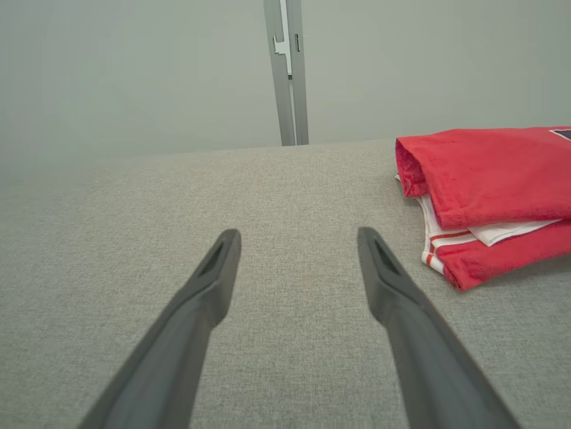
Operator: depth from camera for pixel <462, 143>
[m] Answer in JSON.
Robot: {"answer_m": 0.29}
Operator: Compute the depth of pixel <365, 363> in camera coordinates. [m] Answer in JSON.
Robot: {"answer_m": 0.18}
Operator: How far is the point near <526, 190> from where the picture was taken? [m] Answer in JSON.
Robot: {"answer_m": 0.22}
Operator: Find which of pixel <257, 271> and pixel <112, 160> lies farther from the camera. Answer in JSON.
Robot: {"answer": "pixel <112, 160>"}
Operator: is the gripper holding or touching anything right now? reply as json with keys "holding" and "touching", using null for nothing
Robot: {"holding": null, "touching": null}
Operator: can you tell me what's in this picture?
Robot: a robot gripper's two dark fingers are open over a plain greyish surface, with a folded red and white cloth item off to the right and a pale wall or panel behind.
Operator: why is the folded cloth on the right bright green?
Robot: it's actually red with some white, not green.
